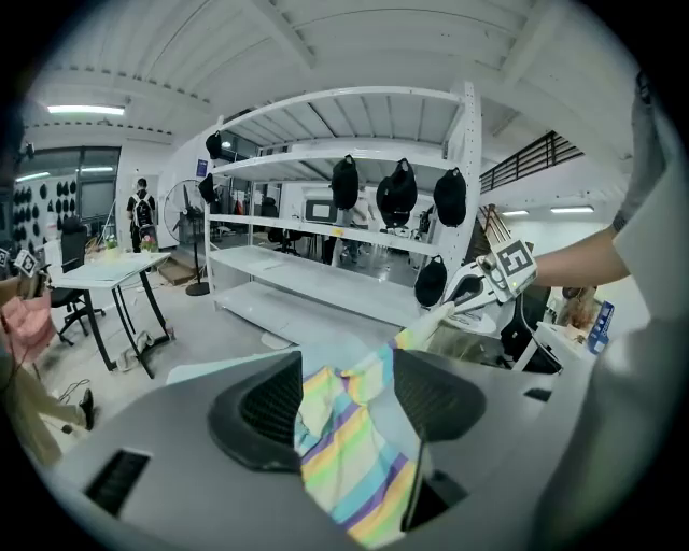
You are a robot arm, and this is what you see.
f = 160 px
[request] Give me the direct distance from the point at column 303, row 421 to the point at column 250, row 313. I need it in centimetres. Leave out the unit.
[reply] 133.0
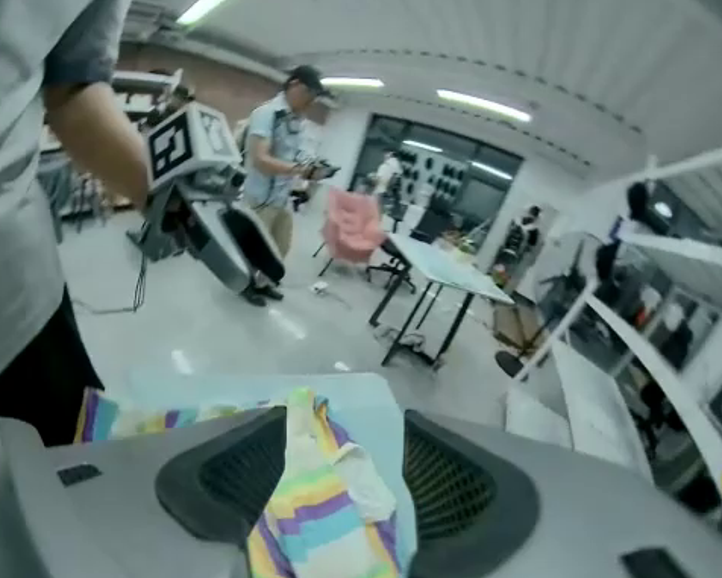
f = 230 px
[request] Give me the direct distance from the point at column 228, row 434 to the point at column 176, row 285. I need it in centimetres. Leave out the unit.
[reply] 202.3
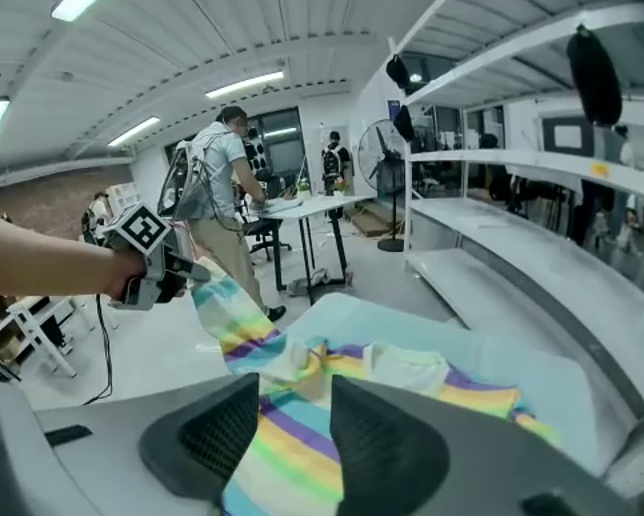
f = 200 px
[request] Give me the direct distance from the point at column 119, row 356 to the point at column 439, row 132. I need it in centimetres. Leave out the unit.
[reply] 680.6
